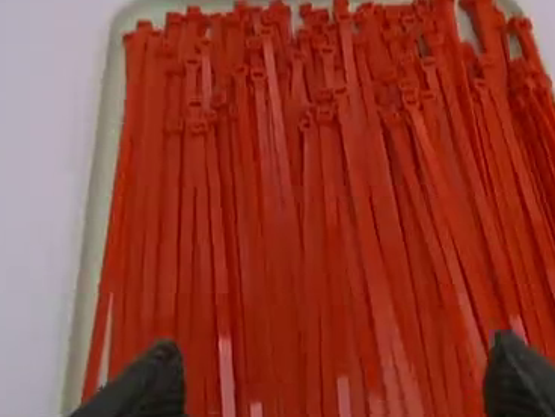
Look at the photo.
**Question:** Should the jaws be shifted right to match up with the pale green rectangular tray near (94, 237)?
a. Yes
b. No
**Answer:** b

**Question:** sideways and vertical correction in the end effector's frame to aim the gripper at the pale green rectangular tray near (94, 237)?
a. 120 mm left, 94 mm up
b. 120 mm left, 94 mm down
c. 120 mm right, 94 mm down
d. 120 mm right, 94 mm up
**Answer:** b

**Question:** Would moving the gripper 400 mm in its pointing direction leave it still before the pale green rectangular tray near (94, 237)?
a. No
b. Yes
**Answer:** a

